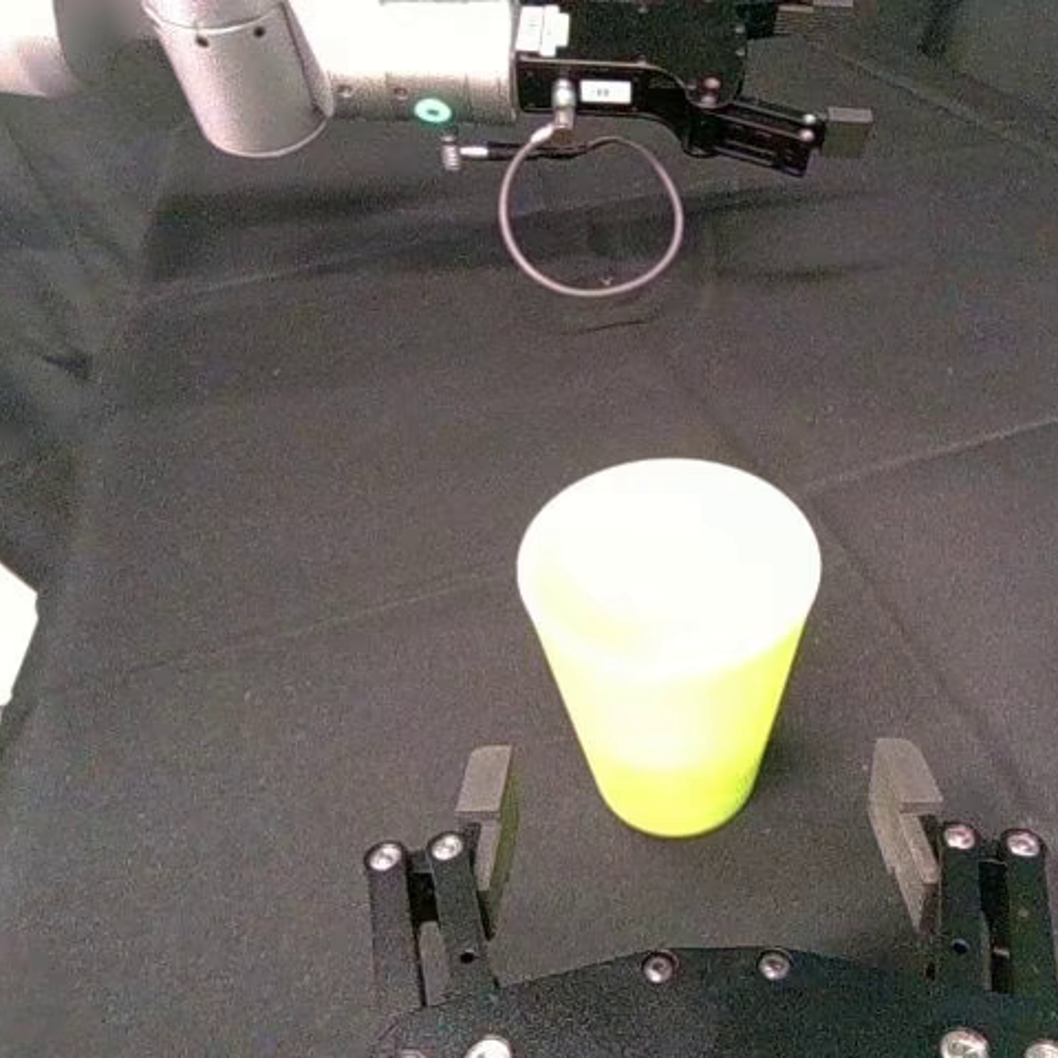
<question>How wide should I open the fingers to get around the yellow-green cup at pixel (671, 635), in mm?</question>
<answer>approximately 58 mm</answer>
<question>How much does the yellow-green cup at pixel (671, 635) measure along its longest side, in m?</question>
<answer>approximately 0.082 m</answer>
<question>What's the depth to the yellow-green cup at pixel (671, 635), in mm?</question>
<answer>approximately 213 mm</answer>
